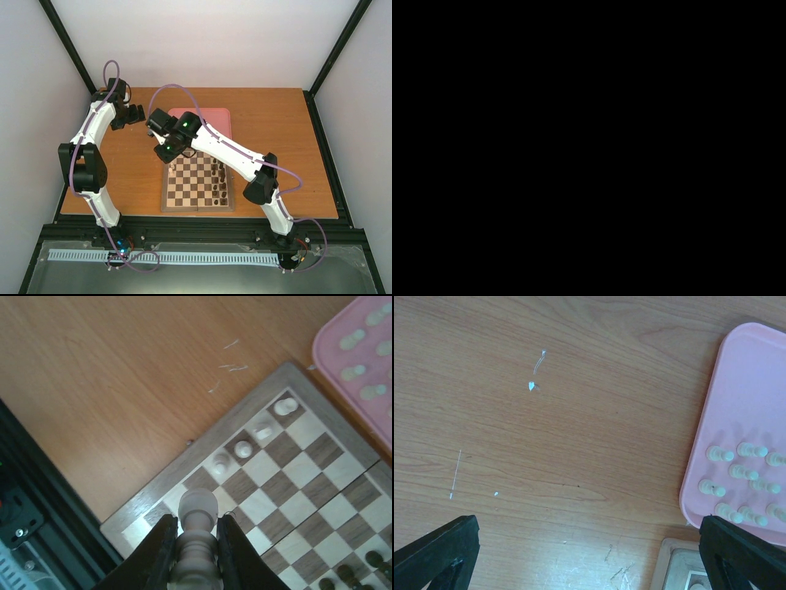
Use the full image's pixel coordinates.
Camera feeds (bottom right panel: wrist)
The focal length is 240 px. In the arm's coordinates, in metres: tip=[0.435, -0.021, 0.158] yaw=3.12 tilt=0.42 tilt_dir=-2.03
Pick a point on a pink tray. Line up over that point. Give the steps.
Pink tray: at (743, 381)
Where the gripper would land: (562, 471)
Offset right in the image ~ 0.195 m
Offset up in the image ~ 0.092 m
Image right, in the arm's axes = (cos(yaw), sin(yaw)) = (cos(3.12), sin(3.12)) = (-1.000, 0.022)
Image up, in the arm's axes = (-sin(yaw), cos(yaw)) = (-0.022, -1.000)
Move = offset right * image right + offset up * image up = 0.195 * (-1.000, 0.022) + 0.092 * (-0.022, -1.000) = (-0.197, -0.088) m
Target = tip + move = (0.435, -0.021) + (-0.197, -0.088) = (0.238, -0.109) m
Distance to move = sqrt((-0.197)**2 + (-0.088)**2) = 0.216 m
Lined up before moving (within 0.02 m)? 0.216 >= 0.02, so no
